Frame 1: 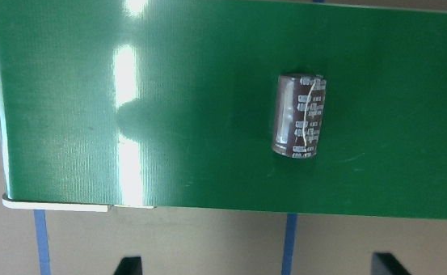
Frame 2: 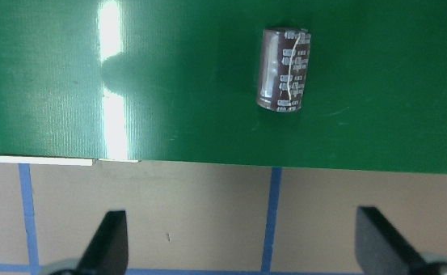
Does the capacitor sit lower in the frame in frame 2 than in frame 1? no
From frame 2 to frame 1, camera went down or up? up
